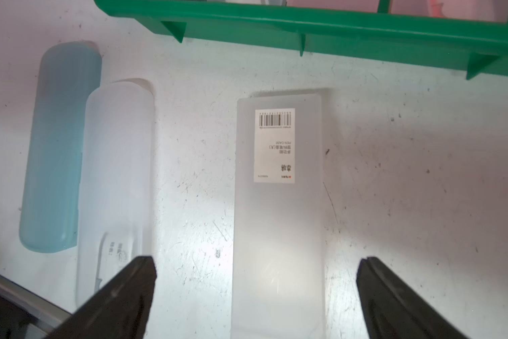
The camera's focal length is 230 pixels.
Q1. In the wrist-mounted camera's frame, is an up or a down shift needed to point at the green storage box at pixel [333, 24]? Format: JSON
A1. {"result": "up"}

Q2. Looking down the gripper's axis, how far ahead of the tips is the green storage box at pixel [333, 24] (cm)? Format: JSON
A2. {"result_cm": 10.1}

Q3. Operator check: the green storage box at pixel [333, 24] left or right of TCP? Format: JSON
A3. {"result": "right"}

